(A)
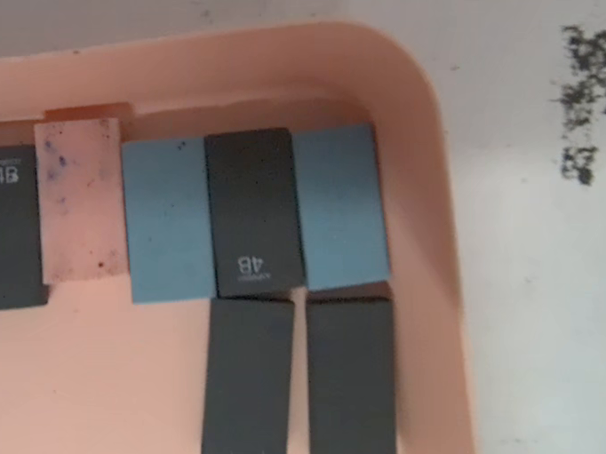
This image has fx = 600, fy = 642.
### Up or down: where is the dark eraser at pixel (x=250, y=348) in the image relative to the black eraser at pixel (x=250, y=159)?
Down.

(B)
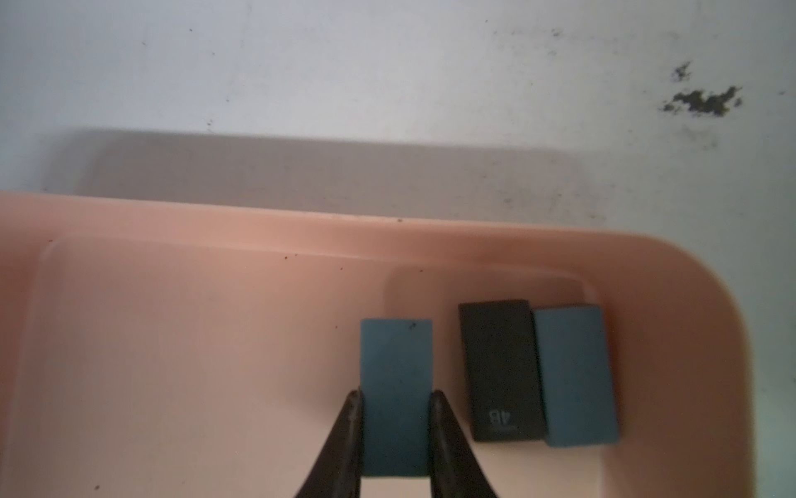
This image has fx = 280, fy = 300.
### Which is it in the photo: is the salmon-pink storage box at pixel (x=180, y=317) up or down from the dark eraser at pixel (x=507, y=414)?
Up.

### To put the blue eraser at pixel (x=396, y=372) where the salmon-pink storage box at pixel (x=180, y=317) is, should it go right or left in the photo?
Left.

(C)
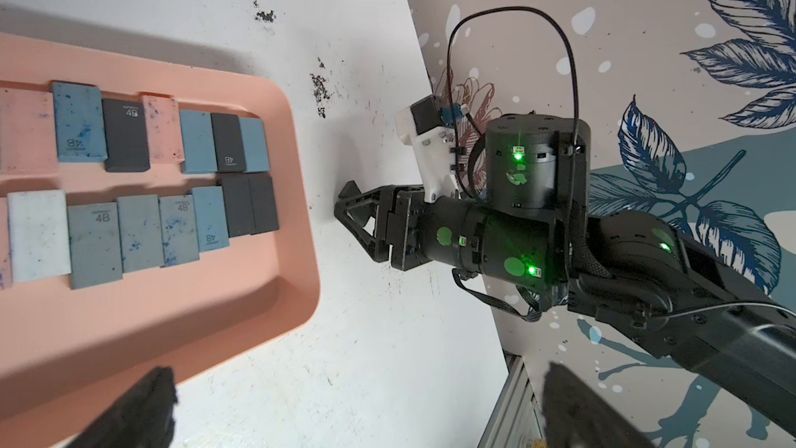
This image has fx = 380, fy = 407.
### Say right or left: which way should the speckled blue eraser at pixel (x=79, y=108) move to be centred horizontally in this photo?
Right.

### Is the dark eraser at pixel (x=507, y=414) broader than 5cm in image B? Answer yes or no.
No.

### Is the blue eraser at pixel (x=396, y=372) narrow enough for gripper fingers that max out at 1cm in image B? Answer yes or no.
No.

